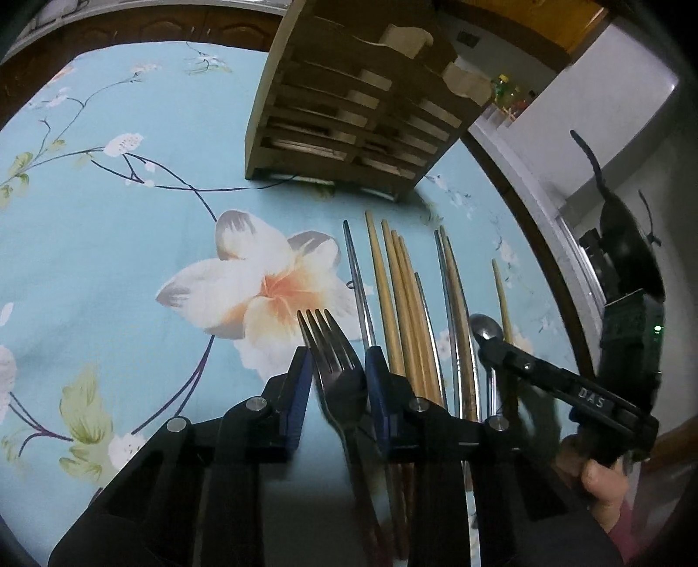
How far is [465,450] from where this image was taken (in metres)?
0.063

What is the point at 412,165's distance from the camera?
0.194 metres

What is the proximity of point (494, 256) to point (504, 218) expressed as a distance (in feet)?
0.469

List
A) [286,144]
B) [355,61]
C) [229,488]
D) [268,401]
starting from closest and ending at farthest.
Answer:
[229,488] → [268,401] → [355,61] → [286,144]

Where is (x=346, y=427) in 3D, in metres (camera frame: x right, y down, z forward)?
(0.005, 0.068, 0.117)

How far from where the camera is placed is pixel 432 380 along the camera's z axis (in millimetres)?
152

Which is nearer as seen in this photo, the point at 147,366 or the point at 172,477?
the point at 172,477

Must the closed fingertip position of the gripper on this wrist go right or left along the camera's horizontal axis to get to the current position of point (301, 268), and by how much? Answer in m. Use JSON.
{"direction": "left", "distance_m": 0.019}

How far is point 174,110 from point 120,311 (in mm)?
186

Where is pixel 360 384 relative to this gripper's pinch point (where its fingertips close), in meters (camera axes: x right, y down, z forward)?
(0.012, 0.013, -0.005)

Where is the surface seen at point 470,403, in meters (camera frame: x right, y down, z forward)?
(0.094, 0.082, 0.159)

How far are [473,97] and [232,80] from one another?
25.5 cm

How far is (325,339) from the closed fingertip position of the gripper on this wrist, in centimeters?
1.1

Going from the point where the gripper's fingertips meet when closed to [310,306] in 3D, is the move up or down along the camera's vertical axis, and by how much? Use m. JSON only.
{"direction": "up", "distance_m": 0.024}

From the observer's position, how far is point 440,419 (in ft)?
0.239

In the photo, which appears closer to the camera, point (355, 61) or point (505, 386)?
point (355, 61)

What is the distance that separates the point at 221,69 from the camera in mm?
233

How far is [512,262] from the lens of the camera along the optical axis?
0.298m

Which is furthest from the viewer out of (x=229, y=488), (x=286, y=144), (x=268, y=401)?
(x=286, y=144)

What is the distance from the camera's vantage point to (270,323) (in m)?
0.128

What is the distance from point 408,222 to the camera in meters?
0.221

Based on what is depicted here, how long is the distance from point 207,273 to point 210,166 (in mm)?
84

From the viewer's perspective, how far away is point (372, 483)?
0.108 meters

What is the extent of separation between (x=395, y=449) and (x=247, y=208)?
147mm

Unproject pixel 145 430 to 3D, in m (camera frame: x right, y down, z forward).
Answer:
(-0.078, 0.059, 0.078)

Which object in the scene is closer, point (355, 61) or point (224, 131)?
point (355, 61)

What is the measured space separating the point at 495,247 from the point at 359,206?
200mm
